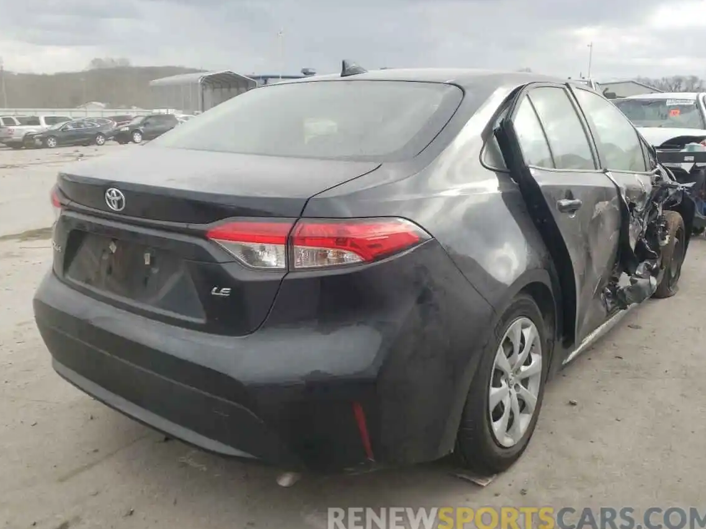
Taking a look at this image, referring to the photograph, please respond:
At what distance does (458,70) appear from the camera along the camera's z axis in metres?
3.22

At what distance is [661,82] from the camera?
43.1m

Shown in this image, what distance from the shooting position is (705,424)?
329cm

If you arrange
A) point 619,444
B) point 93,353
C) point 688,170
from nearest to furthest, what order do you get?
point 93,353 < point 619,444 < point 688,170

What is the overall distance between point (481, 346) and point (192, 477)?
1.35m

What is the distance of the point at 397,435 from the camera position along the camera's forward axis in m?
2.23

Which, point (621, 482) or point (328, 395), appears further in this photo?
point (621, 482)

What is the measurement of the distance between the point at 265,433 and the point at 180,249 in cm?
66

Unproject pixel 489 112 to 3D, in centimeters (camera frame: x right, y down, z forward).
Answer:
(58, -64, 280)

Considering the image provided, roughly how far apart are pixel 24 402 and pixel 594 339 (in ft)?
10.2

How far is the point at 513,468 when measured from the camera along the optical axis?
2877mm

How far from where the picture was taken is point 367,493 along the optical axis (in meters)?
2.69

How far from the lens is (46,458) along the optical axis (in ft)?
9.62

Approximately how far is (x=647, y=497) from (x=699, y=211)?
16.9ft

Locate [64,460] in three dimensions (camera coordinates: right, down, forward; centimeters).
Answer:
(-127, 87, 292)

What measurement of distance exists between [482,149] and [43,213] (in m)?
8.73

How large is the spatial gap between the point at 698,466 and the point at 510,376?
972 millimetres

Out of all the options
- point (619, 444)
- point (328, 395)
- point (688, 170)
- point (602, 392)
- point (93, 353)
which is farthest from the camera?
point (688, 170)

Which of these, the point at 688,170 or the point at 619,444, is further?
the point at 688,170

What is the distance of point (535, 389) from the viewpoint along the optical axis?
2.94 metres

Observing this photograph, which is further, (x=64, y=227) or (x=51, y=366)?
(x=51, y=366)

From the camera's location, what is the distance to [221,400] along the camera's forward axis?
7.07 ft

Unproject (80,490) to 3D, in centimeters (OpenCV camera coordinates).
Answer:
(-111, 92, 269)
